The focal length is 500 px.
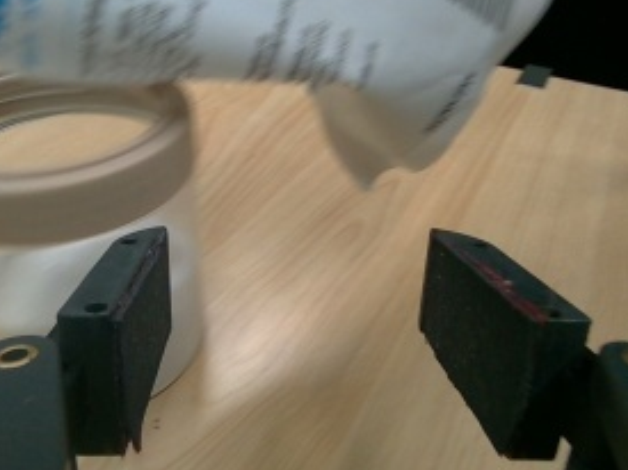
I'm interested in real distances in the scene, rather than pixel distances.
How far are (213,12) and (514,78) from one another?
1.249 ft

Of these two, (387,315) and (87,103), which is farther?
(387,315)

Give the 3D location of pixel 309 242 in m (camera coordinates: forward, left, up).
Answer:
(0.237, 0.003, -0.004)

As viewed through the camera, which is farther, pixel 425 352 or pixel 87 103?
pixel 425 352

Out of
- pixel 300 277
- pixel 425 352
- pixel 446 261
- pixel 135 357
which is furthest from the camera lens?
pixel 300 277

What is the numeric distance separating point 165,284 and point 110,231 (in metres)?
0.03

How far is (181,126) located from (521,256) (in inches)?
7.10

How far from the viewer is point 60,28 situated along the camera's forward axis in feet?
0.32

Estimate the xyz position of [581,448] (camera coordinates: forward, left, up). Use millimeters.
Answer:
(71, -35, -29)

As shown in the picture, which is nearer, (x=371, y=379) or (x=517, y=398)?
(x=517, y=398)

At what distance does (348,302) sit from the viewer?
0.687 ft

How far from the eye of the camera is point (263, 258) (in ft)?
0.74

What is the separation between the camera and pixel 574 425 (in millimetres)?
73

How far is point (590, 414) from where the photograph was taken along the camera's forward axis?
0.07 metres

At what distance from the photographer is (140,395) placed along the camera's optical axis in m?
0.08

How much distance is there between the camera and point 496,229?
0.26m

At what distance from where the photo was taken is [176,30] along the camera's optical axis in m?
0.10

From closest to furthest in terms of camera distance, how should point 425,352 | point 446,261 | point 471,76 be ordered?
point 446,261, point 471,76, point 425,352

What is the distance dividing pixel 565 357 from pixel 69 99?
0.15 m

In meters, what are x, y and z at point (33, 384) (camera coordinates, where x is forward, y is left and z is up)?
(0.057, 0.035, -0.019)

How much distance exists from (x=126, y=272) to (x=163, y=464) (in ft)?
0.31

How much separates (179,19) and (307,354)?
0.13m

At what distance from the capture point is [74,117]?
152 mm
